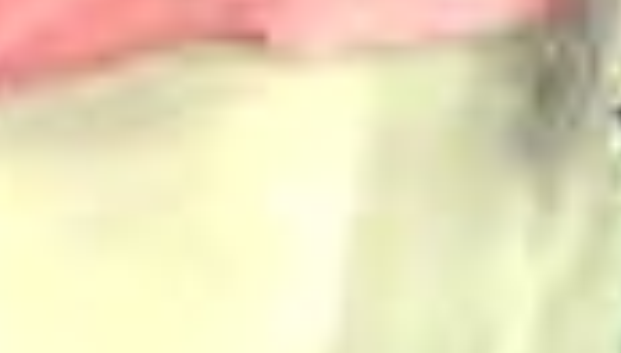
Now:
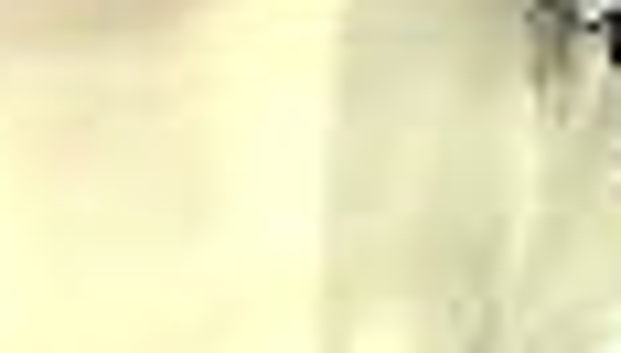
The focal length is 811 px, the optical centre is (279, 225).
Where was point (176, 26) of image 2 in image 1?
[207, 124]
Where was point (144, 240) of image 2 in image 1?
[171, 323]
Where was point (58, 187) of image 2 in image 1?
[94, 278]
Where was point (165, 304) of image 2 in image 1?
out of view
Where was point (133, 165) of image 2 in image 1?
[163, 254]
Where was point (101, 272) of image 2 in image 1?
out of view
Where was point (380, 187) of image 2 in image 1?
[389, 260]
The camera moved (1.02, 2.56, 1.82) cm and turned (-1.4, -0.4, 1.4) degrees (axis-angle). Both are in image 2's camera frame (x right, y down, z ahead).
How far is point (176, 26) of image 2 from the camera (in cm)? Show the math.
In image 1: (207, 124)
Lens distortion: small
Corrected for the turn = (207, 124) rotated by (1.4, 0.4, -1.4) degrees = (210, 106)
Parallax in y = 106 - 26 = 80 px
Pixels from centre = 106 - 225 = -119 px
Depth = (focal length · move down - pixels from centre · move ahead) / parallax = (811 · 2.56 - (-119) · 1.82) / 80 = (2076.16 - (-216.58)) / 80 = 2292.74 / 80 = 28.7 cm
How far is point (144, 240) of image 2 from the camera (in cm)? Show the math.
In image 1: (171, 323)
Lens distortion: small
Corrected for the turn = (171, 323) rotated by (1.4, 0.4, -1.4) degrees = (179, 305)
Parallax in y = 305 - 240 = 65 px
Pixels from centre = 305 - 225 = 80 px
Depth = (focal length · move down - pixels from centre · move ahead) / parallax = (811 · 2.56 - 80 · 1.82) / 65 = (2076.16 - 145.6) / 65 = 1930.56 / 65 = 29.7 cm
